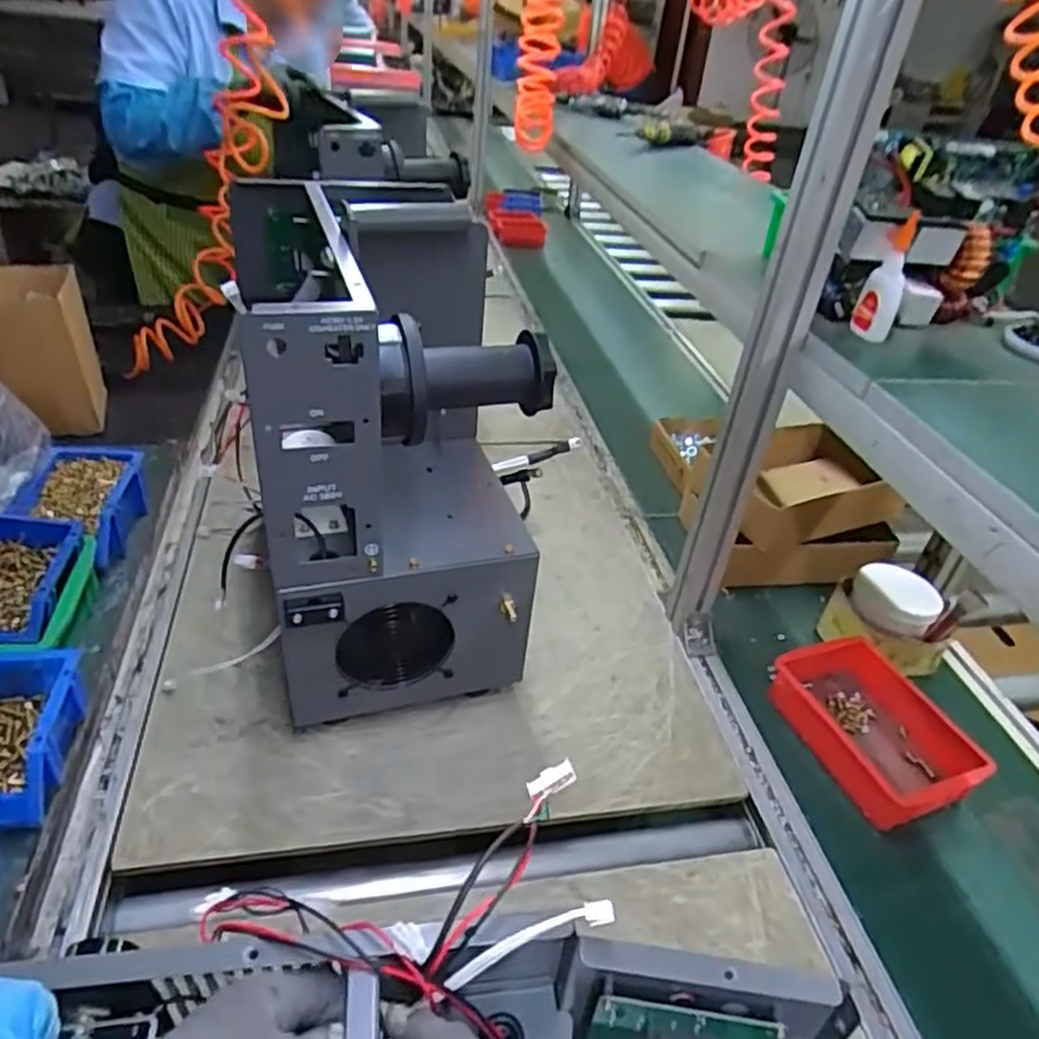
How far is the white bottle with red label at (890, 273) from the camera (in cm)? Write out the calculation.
Endpoints: (919, 210), (863, 339)
Physical size ≈ 13.3 cm
Size in the image = √((919 − 863)² + (339 − 210)²) = 141 px
Focal length ≈ 740 px
Depth = focal length × physical size / size in the image = 740 × 13.3 / 141 = 69.8 cm
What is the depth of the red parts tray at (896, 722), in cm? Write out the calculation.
Endpoints: (788, 652), (946, 808)
Physical size ≈ 23.9 cm
Size in the image = √((946 − 788)² + (808 − 652)²) = 222 px
Depth = focal length × physical size / size in the image = 740 × 23.9 / 222 = 79.7 cm
